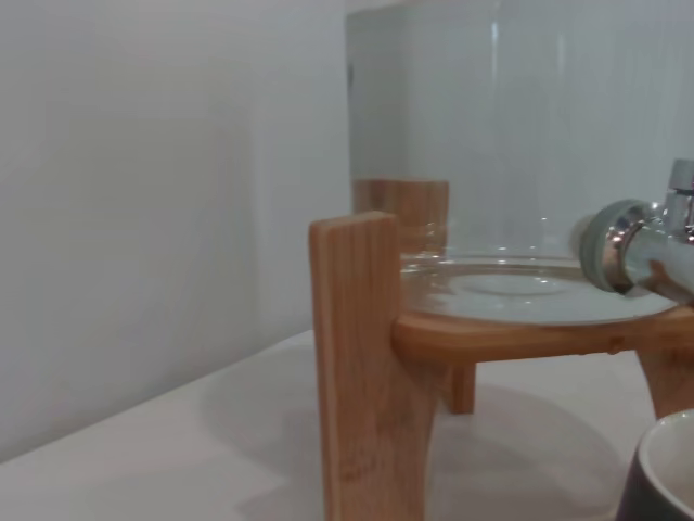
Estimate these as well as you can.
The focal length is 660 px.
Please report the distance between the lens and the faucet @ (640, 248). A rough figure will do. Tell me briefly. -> The faucet @ (640, 248) sits 214 millimetres from the camera.
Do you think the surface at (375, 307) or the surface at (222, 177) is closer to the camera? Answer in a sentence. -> Measured from the camera, the closer of the surface at (375, 307) and the surface at (222, 177) is the surface at (375, 307).
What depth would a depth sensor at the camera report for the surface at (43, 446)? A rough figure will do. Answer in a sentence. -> The surface at (43, 446) has a depth from the camera of 373 millimetres.
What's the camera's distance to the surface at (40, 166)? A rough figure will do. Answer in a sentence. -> Measured from the camera, the surface at (40, 166) is 358 millimetres away.
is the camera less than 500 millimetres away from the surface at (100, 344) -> yes
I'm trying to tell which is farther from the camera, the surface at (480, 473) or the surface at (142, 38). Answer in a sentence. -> Looking at the surface at (480, 473) and the surface at (142, 38), the one further back is the surface at (142, 38).
